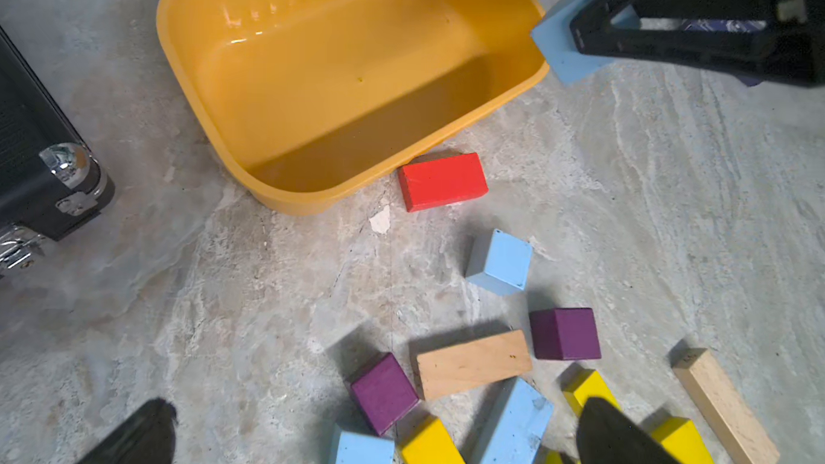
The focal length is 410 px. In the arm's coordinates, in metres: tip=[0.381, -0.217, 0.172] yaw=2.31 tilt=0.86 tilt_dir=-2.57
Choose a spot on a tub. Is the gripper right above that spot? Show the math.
Tub: pixel (166, 19)
Where the gripper would land: (324, 376)
Offset right in the picture ≈ -0.103 m
Offset up in the picture ≈ 0.181 m
Picture right, in the arm's axes = (cos(yaw), sin(yaw)) = (cos(2.31), sin(2.31)) = (-0.674, 0.739)
Picture up, in the arm's axes = (-sin(yaw), cos(yaw)) = (-0.739, -0.674)
Move = offset right × picture right + offset up × picture up = -0.103 × (-0.674, 0.739) + 0.181 × (-0.739, -0.674) = (-0.064, -0.198) m
Target = tip + move = (0.381, -0.217) + (-0.064, -0.198) = (0.317, -0.415) m
Length of the move = √((-0.064)² + (-0.198)²) = 0.208 m
Lined up (within 0.02 m)? 0.208 ≥ 0.02, so no
